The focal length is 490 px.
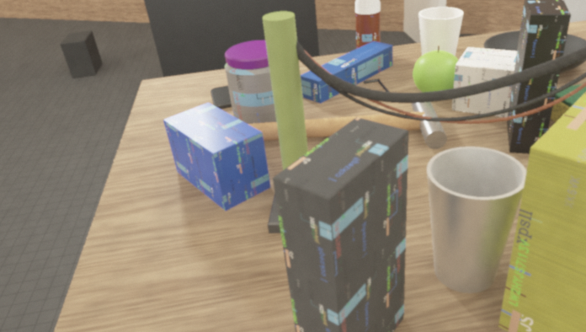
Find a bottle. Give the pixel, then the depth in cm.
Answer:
(367, 12), 85.8 cm

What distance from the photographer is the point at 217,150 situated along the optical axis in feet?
1.706

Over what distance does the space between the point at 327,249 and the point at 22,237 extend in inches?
67.68

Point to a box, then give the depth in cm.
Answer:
(348,70), 78.9 cm

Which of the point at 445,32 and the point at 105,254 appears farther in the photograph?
the point at 445,32

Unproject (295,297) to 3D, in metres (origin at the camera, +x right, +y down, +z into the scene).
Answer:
(0.002, 0.087, 0.328)

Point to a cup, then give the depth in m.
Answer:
[439,29], 0.761 m

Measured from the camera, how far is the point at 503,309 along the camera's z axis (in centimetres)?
37.4

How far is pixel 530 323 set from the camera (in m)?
0.362

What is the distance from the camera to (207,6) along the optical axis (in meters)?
1.925

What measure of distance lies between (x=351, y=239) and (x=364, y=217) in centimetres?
1.6

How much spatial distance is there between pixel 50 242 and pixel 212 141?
136.7 cm

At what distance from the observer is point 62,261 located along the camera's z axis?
1577mm

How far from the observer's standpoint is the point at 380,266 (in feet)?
1.098

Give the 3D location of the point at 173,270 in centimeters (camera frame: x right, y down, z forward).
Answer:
(-11.6, 10.2, 48.3)

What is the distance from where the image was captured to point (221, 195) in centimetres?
54.5

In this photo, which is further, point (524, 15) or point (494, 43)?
point (494, 43)

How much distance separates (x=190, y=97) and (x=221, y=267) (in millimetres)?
431

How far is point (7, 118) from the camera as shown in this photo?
258.1cm
